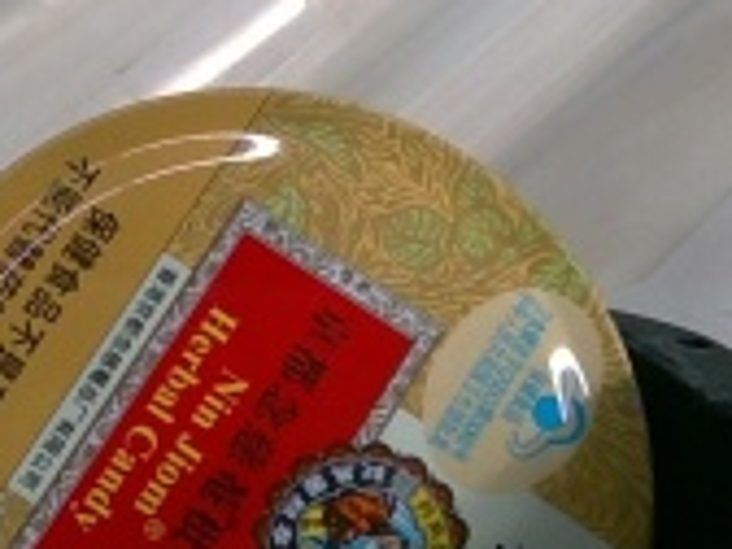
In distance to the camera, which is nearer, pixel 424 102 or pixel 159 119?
pixel 159 119

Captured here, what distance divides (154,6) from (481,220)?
6.39 inches

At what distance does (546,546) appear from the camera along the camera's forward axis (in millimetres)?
82

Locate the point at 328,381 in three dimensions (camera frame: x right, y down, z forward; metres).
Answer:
(-0.003, 0.009, 0.079)

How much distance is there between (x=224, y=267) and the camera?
7.8cm

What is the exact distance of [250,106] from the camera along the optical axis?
0.268 ft

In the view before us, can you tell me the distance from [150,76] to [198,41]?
14mm

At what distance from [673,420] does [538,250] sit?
0.067ft

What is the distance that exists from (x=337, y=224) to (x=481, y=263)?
13 millimetres

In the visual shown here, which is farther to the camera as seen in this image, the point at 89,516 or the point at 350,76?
the point at 350,76

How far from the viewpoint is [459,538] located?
8.0cm

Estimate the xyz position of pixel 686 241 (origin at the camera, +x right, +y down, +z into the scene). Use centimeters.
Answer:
(7.1, -0.7, 23.8)

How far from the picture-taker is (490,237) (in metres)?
0.085

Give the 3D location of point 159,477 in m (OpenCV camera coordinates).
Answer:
(-0.017, 0.016, 0.075)

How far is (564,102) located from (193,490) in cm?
18.3

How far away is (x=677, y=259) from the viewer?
236 mm

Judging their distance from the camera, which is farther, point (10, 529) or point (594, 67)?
point (594, 67)

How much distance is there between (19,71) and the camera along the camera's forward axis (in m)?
0.213

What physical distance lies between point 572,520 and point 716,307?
16.4cm

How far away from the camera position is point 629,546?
8.5 cm

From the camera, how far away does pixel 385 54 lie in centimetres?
23.3
